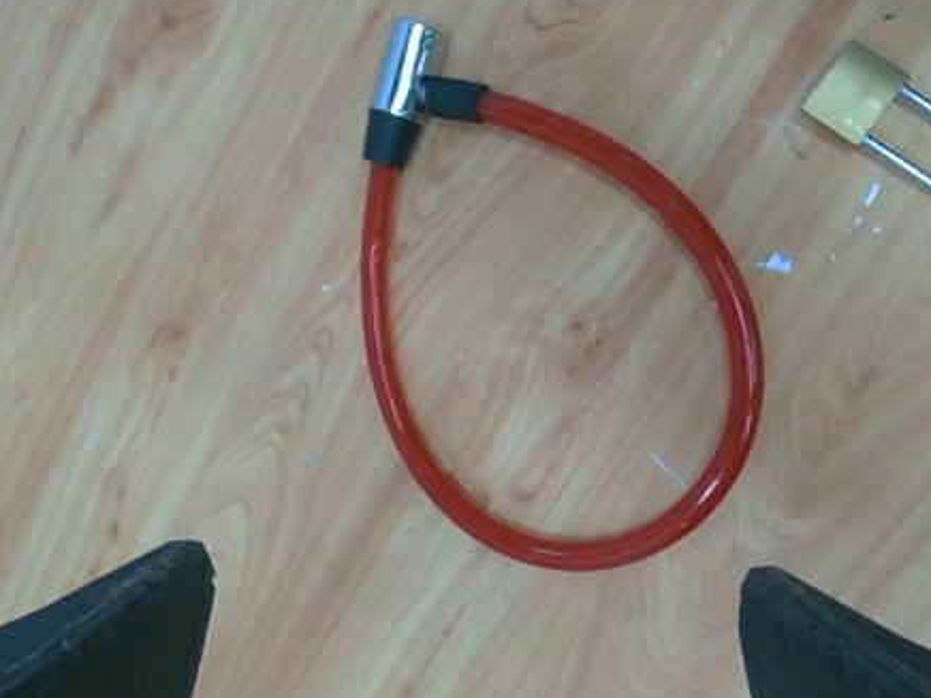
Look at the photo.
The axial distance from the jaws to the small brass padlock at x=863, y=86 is 24 centimeters.
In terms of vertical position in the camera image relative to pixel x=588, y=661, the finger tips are further up.
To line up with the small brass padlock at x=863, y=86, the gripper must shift right.
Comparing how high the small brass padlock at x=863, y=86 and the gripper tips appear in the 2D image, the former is higher.
